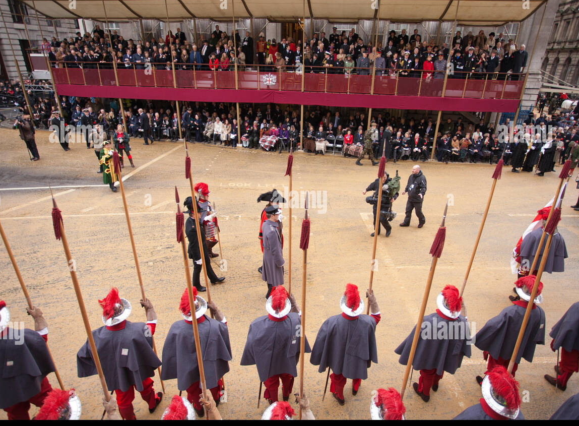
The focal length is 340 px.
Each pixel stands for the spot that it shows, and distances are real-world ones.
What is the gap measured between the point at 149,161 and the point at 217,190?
5129mm

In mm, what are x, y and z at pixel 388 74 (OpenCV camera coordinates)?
(4726, -6597, 16320)

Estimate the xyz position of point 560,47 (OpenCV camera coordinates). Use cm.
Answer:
(3684, -2245, 4592)

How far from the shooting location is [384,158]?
4.40 meters

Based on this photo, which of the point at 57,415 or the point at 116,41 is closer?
the point at 57,415

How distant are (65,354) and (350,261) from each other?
558 centimetres

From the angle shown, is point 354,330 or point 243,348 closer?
point 354,330

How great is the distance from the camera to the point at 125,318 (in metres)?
3.78

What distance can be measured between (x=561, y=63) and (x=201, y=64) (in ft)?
171

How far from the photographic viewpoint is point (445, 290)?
156 inches

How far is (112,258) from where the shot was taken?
7.79 meters

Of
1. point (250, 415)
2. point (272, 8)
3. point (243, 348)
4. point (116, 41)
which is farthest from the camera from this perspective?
point (116, 41)

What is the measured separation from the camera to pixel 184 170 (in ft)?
46.3

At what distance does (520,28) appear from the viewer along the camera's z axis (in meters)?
17.6

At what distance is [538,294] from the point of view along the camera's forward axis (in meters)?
4.25

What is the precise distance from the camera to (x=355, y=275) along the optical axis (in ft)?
23.9

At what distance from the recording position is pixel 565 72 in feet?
148

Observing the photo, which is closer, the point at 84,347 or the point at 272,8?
the point at 84,347

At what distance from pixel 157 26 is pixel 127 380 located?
2457 cm

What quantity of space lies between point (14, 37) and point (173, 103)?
2127 centimetres

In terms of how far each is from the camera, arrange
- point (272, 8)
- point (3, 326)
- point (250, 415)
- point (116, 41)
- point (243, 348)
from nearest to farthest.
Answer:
point (3, 326) < point (250, 415) < point (243, 348) < point (272, 8) < point (116, 41)

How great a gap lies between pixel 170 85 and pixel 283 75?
601cm

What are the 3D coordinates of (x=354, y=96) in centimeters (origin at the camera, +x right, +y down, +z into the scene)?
(309, -553, 1630)
